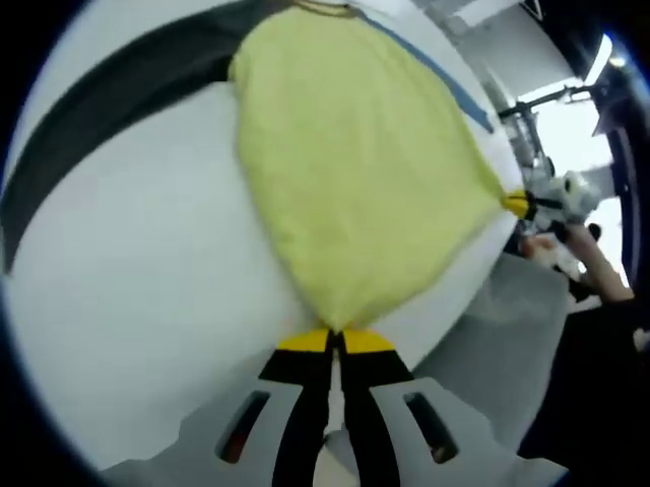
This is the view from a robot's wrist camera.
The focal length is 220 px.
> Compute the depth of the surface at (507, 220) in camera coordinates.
About 35.7 centimetres.
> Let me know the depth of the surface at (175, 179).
About 10.2 centimetres.
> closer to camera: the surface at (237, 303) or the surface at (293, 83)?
The surface at (237, 303).
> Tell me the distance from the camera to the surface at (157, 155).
About 9.6 centimetres.
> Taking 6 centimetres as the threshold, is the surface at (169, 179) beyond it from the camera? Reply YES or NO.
YES.
